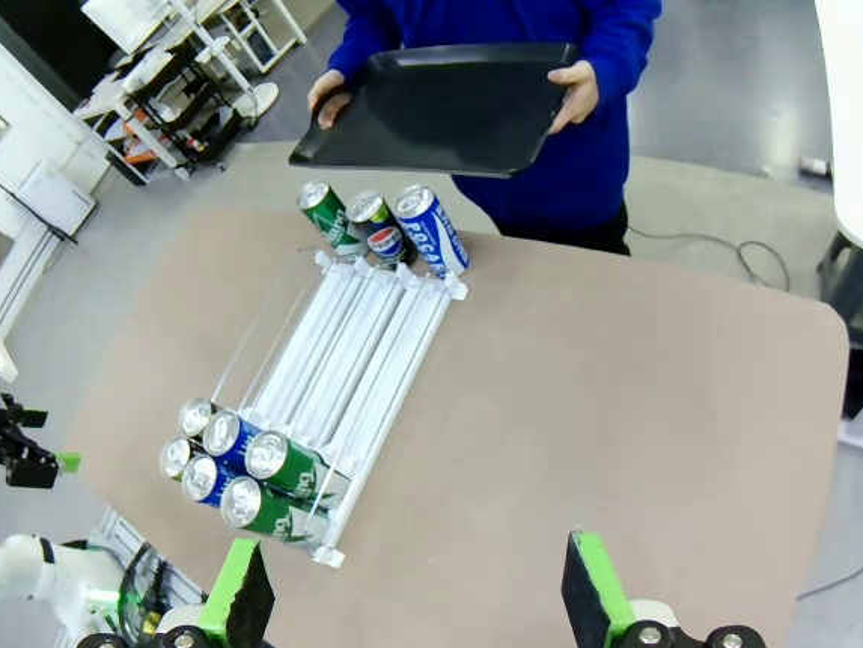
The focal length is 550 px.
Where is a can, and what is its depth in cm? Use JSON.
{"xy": [422, 214], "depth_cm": 61.5}
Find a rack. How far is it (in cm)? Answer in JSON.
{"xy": [348, 335], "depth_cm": 73.4}
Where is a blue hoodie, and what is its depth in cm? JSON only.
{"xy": [570, 192], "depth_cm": 85.2}
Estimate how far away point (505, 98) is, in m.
0.562
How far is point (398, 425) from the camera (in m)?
0.653
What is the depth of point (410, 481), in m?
0.615
